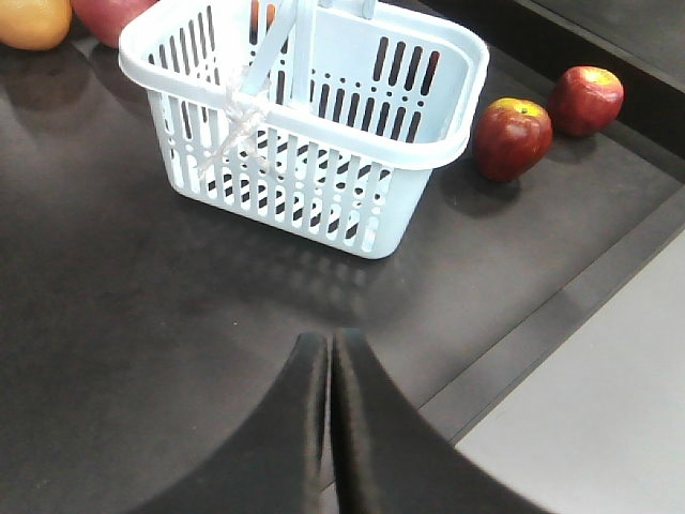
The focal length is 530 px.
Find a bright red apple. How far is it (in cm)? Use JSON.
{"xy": [585, 99], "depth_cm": 58.8}
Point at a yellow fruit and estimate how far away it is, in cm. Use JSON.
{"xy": [32, 24], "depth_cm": 57.0}
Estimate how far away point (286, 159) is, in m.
0.400
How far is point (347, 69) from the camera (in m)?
0.512
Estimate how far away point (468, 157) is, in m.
0.582
